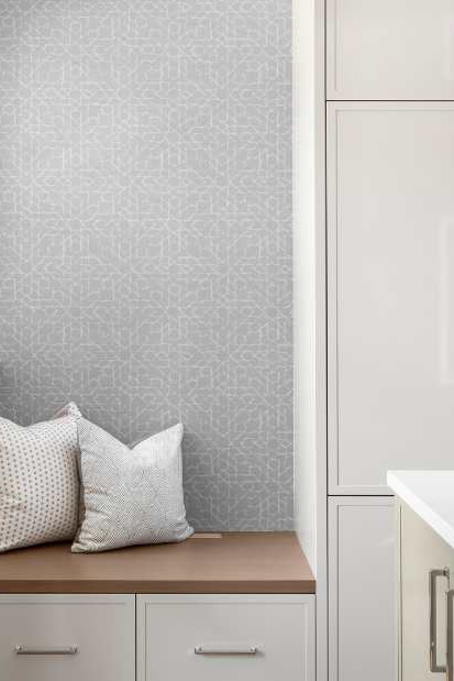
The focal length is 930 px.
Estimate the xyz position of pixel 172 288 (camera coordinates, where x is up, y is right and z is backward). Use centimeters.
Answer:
(19, -20, -331)

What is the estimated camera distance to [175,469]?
3.13 metres

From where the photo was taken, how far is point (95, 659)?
9.12ft

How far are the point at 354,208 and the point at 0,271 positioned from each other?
1.30 meters

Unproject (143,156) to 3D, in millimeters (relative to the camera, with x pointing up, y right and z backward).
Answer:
(657, -299, -3280)

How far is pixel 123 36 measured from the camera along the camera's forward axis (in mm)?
3256

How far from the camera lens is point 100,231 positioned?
129 inches

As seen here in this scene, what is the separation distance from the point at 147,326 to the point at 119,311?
0.11 metres

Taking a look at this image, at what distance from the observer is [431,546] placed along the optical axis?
5.53 feet

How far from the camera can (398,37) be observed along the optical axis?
274 cm

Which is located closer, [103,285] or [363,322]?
[363,322]

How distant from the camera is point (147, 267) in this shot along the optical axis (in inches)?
130

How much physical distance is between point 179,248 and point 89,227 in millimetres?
331

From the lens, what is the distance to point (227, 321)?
3.32 meters

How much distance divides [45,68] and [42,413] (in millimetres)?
1226

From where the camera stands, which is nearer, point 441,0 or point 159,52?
point 441,0

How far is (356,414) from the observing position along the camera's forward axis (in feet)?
9.15

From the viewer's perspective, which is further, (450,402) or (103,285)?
(103,285)

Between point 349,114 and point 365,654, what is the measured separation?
160 centimetres

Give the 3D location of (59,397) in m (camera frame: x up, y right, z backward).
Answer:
(-0.20, -0.60, -3.30)

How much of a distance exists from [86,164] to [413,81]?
120cm
